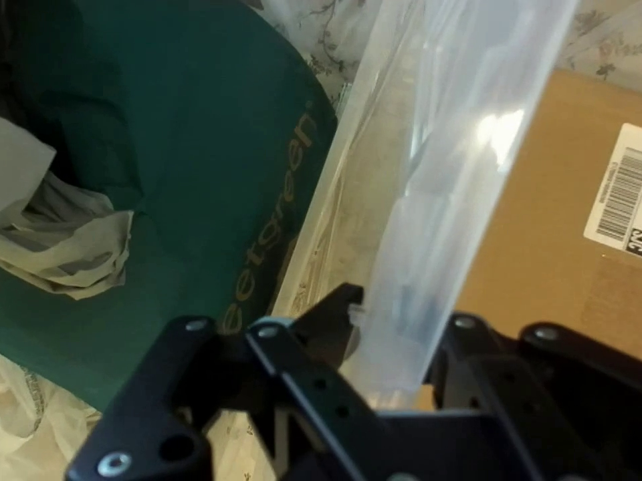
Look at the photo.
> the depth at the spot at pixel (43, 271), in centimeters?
approximately 18.3 centimeters
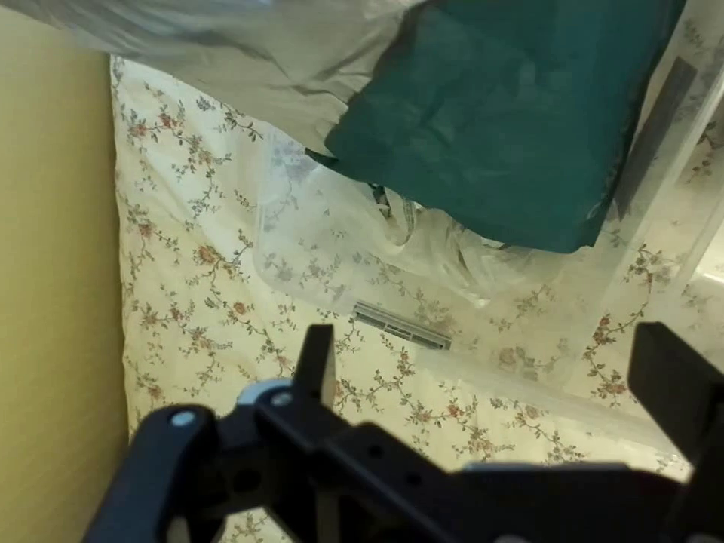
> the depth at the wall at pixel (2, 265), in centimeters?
approximately 94.4 centimeters
